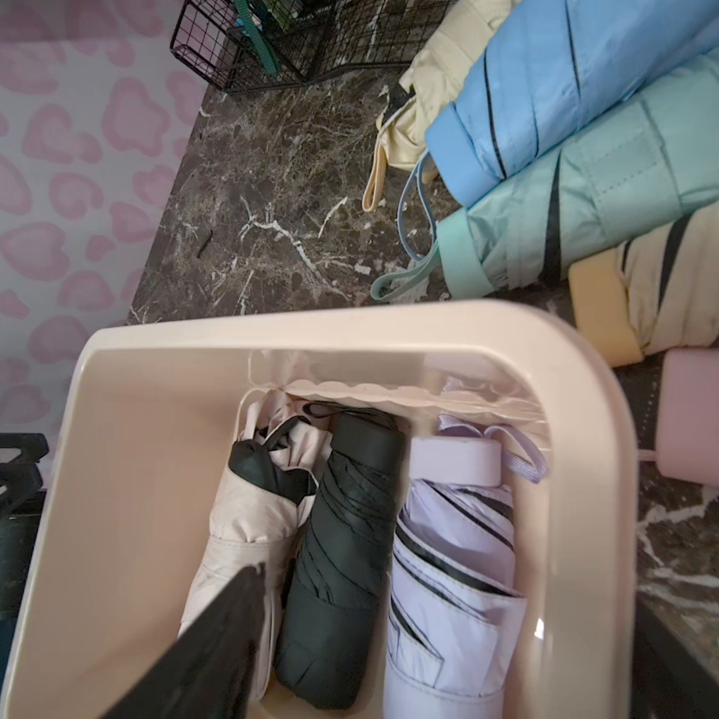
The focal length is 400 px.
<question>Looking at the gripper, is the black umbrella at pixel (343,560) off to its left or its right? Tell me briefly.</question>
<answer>Left, as far as I can tell.</answer>
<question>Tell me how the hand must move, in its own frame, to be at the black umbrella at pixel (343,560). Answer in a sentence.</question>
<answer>It's 3.4 cm to the left, 8.0 cm down and 7.3 cm forward in the gripper's frame.</answer>
